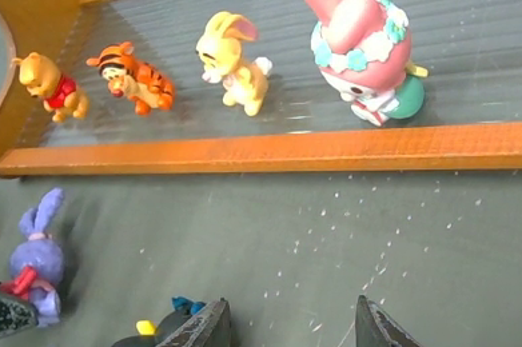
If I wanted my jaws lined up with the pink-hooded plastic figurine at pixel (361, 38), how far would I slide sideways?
Right 2.6 centimeters.

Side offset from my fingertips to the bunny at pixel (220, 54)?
Left 4.0 centimeters.

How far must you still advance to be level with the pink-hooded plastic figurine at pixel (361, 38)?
11.6 centimeters.

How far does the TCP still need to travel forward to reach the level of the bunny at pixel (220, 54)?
16.7 centimeters.

